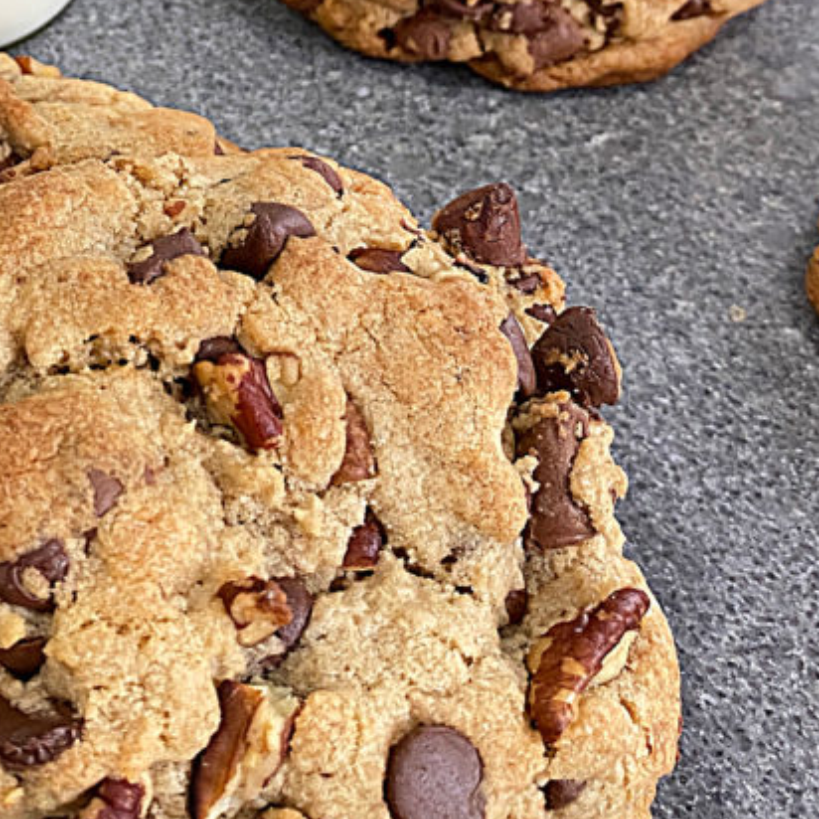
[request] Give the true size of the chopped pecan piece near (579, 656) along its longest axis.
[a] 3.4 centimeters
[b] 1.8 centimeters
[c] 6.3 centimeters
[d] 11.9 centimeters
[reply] [b] 1.8 centimeters
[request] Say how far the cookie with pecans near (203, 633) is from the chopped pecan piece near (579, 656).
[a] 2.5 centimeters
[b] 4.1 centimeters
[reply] [b] 4.1 centimeters
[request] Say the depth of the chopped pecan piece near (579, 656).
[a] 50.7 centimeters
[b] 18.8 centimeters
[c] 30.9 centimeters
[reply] [c] 30.9 centimeters
